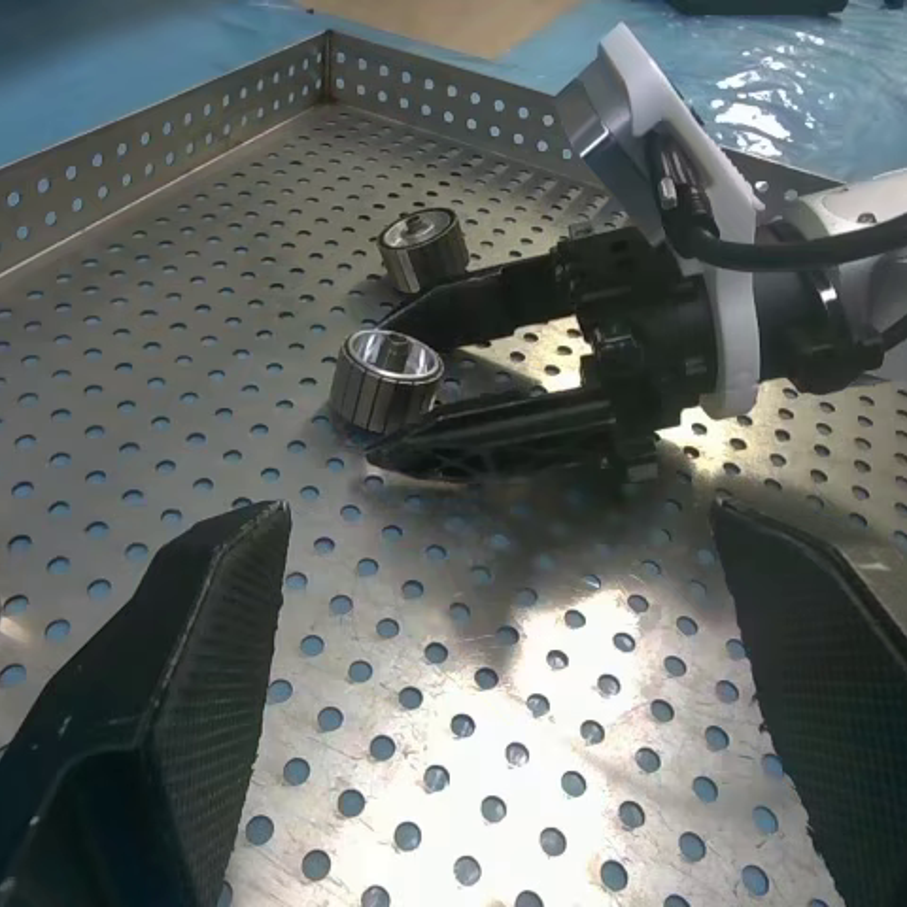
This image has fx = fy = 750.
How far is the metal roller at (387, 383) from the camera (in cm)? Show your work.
True size ≈ 3.2 cm
Opposite edges: (337, 366), (432, 398)
Size in pixels = sqrt((432 - 337)^2 + (398 - 366)^2) = 100 px
Distance from the camera = focal length * true size / size in pixels = 750 * 3.2 / 100 = 24.0 cm
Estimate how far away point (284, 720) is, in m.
0.180
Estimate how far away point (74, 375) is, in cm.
26.0
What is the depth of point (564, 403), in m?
0.211
